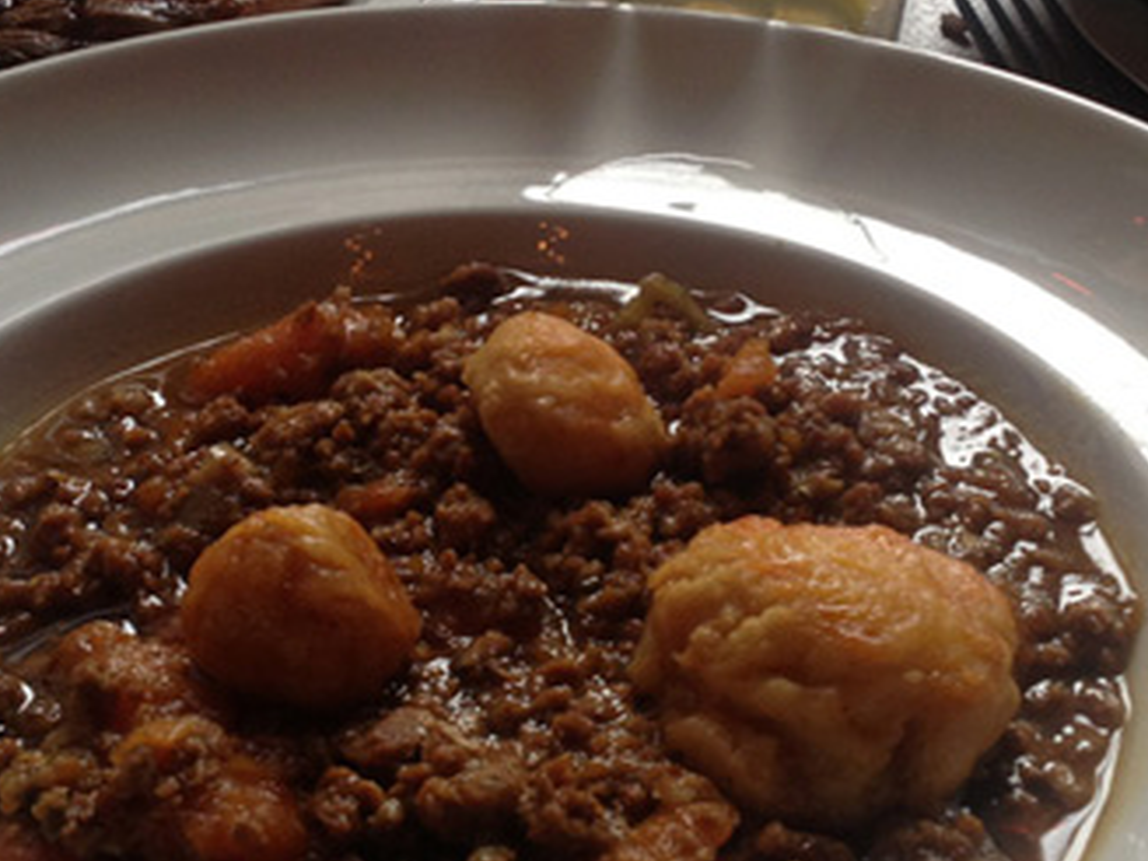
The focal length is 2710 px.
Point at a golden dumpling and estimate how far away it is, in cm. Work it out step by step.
Pixel: (827, 666)
Edge pixels: (642, 638), (1016, 698)
Apparent size = √((1016 - 642)² + (698 - 638)²) = 379 px
Physical size ≈ 5.5 cm
Depth = focal length × physical size / apparent size = 2710 × 5.5 / 379 = 39.3 cm
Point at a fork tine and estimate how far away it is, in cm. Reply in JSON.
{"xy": [1055, 29], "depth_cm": 54.3}
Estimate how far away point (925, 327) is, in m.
0.461
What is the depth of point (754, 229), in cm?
47.1
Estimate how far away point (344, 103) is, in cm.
48.6
